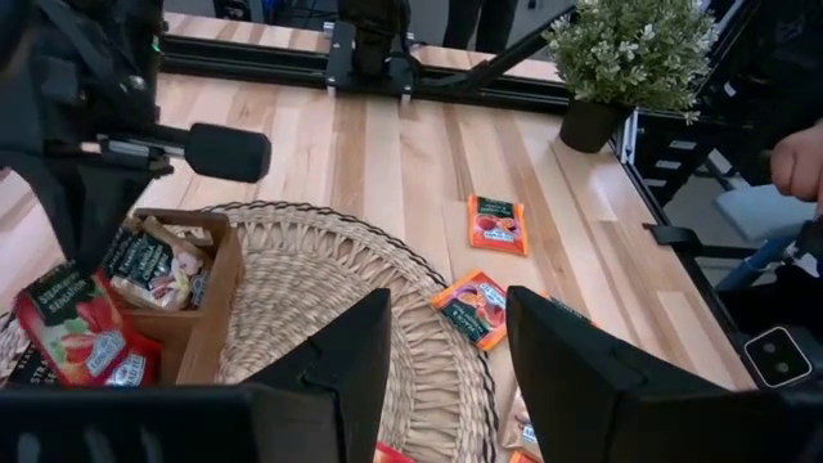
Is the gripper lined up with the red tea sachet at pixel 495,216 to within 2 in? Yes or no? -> no
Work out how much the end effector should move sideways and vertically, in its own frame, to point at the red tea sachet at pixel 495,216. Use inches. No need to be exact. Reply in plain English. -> In gripper coordinates, pointing the fingers straight at the red tea sachet at pixel 495,216 calls for a shift of 3 in to the right and 3 in down.
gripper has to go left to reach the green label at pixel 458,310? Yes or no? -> no
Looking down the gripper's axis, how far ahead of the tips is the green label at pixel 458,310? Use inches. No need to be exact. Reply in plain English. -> The along-axis distance from the fingertips to the green label at pixel 458,310 works out to 9 in.
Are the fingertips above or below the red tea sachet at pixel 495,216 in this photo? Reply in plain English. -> The fingertips appear below the red tea sachet at pixel 495,216 in the photo.
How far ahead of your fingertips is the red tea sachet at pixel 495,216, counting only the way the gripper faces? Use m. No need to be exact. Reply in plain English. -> The remaining forward travel before the fingers are even with the red tea sachet at pixel 495,216 is 0.35 m.
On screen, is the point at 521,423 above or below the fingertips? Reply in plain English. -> The point at 521,423 appears below the fingertips in the camera image.
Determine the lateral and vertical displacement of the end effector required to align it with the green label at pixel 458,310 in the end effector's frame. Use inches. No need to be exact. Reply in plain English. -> In the end effector's frame, pointing the fingers straight at the green label at pixel 458,310 calls for a shift of 1 in to the right and 5 in down.
